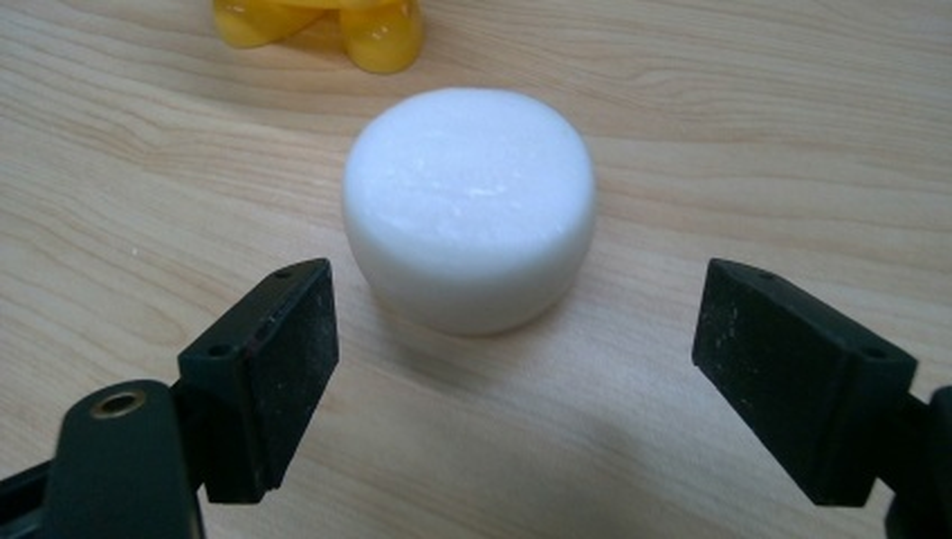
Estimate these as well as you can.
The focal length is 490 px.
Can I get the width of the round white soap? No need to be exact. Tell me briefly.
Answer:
6 cm wide.
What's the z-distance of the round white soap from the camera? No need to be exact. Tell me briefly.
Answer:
12 cm or so.
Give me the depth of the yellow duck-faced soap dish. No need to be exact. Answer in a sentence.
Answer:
I'd estimate 18 cm.
